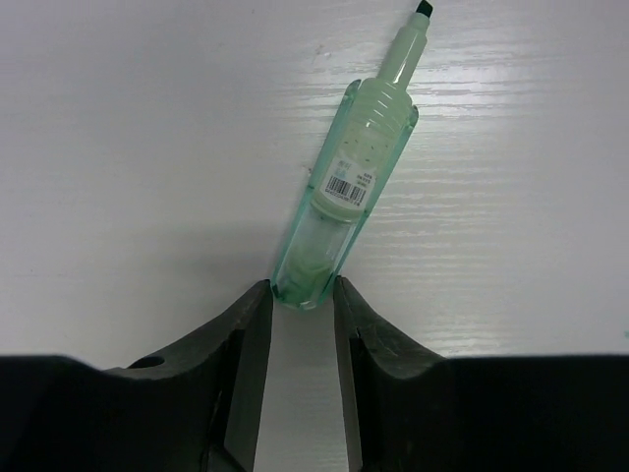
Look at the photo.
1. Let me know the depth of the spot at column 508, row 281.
Roughly 0.149 metres.
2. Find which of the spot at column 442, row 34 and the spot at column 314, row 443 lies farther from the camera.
The spot at column 314, row 443 is the farther one.
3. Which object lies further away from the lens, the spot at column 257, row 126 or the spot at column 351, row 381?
That's the spot at column 257, row 126.
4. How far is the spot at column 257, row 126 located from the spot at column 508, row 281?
It's about 0.112 metres.
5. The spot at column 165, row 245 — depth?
Somewhere near 0.149 metres.
